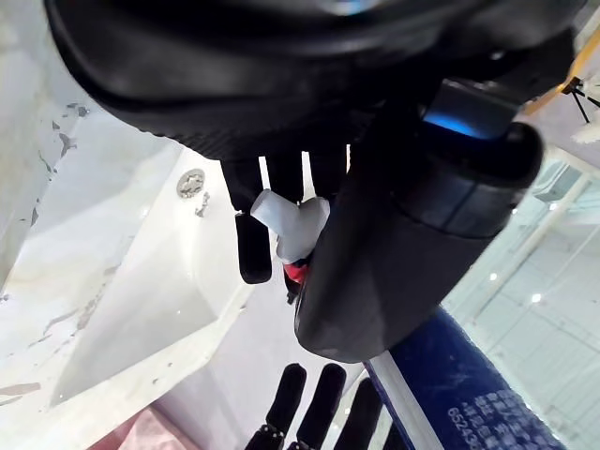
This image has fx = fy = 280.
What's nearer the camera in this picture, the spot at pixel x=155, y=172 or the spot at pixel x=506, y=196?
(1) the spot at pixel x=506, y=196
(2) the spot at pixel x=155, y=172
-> 1
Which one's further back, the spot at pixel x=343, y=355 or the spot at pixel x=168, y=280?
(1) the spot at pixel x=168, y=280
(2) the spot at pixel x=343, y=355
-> 1
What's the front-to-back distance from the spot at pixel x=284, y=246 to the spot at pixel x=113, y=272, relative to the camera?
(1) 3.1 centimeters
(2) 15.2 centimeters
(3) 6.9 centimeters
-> 2
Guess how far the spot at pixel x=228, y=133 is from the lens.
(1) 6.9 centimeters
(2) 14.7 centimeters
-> 1
